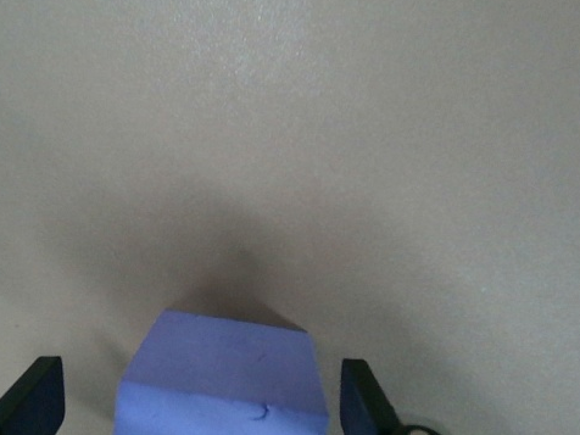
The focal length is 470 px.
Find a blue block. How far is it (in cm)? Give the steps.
Pixel: (221, 416)
Edge pixels: (117, 402), (327, 424)
Size in the image = √((327 − 117)² + (424 − 402)²) = 211 px
Real size ≈ 5.9 cm
Distance from the camera = focal length × real size ÷ size in the image = 470 × 5.9 ÷ 211 = 13.1 cm
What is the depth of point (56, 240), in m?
0.188
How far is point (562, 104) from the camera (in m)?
0.168
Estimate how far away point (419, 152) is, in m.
0.174
